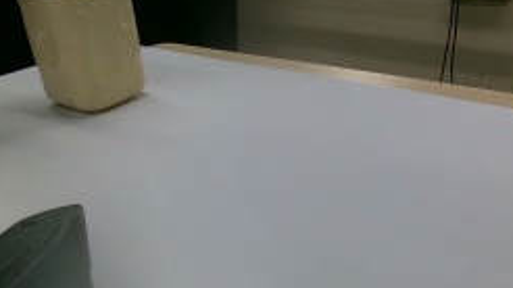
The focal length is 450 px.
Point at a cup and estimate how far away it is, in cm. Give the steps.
Position in the image: (82, 42)
Edges: (34, 56), (136, 33)
Apparent size = √((136 - 34)² + (56 - 33)²) = 105 px
Actual size ≈ 9.8 cm
Depth = focal length · actual size / apparent size = 450 · 9.8 / 105 = 42.0 cm
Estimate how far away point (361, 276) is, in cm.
22.7
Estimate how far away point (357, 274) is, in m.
0.23
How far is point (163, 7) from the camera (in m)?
1.19
